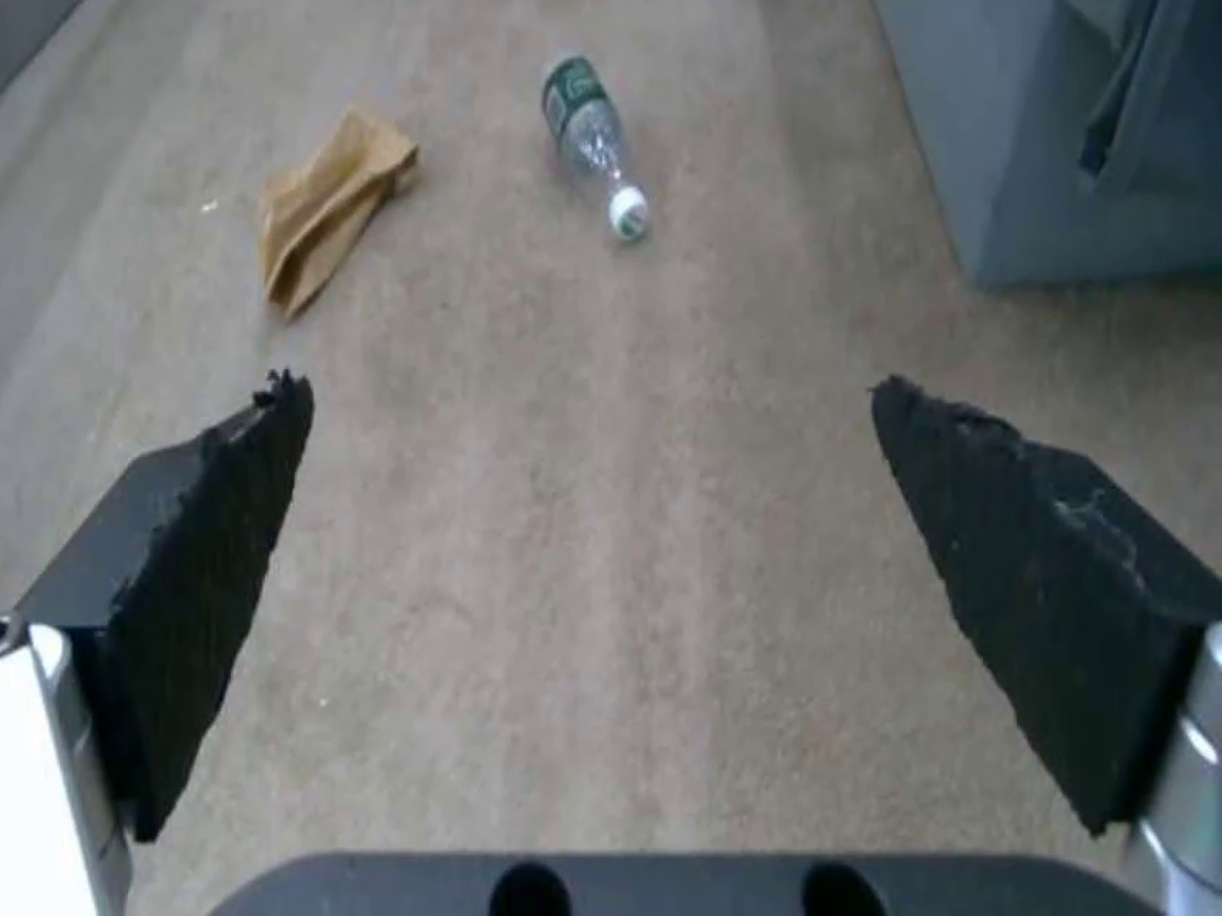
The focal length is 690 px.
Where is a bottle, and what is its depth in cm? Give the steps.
Position in the image: (590, 133)
Edges: (565, 163), (624, 140)
Span in the image = √((624 − 565)² + (163 − 140)²) = 63 px
Actual span ≈ 5.5 cm
Depth = focal length × actual span / span in the image = 690 × 5.5 / 63 = 60.2 cm
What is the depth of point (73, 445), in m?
0.63
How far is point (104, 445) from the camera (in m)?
0.62
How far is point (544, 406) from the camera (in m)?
0.54
